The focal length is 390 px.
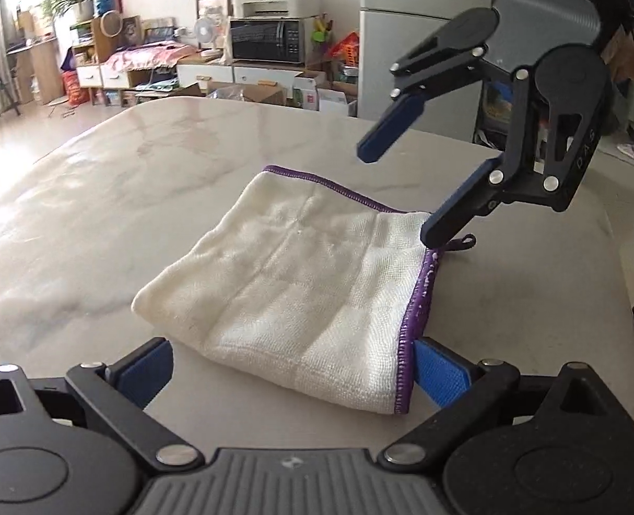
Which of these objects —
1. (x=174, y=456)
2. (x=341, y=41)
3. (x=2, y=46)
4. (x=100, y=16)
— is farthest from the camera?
(x=2, y=46)

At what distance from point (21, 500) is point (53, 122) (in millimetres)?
3581

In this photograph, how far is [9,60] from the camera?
2.935 meters

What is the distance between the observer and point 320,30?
1872 millimetres

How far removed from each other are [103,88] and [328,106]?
2.100 metres

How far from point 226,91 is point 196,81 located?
1.697 feet

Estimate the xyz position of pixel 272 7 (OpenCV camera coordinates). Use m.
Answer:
(-0.218, -1.349, 1.774)

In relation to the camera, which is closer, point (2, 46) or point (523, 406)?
point (523, 406)

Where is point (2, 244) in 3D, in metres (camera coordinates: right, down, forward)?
(-0.201, -0.007, 0.189)

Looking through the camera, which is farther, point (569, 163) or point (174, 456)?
point (569, 163)

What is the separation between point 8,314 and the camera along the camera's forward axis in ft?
0.483

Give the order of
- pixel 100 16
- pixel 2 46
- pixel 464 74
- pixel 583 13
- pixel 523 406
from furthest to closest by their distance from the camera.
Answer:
pixel 2 46, pixel 100 16, pixel 464 74, pixel 583 13, pixel 523 406

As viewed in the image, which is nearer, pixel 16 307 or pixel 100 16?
pixel 16 307

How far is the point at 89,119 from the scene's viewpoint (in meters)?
2.570

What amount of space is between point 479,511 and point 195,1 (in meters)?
2.928

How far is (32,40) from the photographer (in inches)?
114.21

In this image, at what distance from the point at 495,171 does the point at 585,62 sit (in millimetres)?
81

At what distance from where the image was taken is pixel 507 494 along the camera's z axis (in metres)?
0.046

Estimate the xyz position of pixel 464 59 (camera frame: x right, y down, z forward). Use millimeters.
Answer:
(95, -124, 211)

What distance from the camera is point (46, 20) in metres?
2.602

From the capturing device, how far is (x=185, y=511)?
44 millimetres

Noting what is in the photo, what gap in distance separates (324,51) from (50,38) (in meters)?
3.097

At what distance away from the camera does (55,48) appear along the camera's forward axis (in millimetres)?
2873
